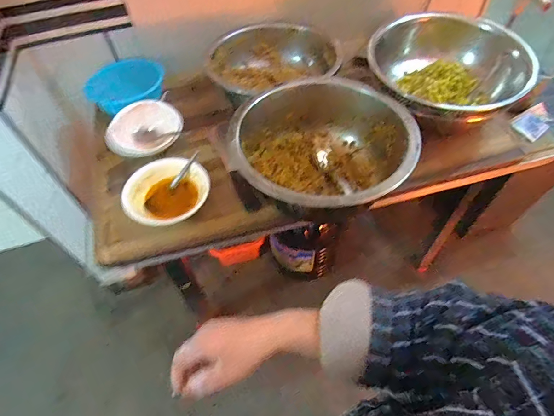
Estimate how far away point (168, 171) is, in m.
0.707
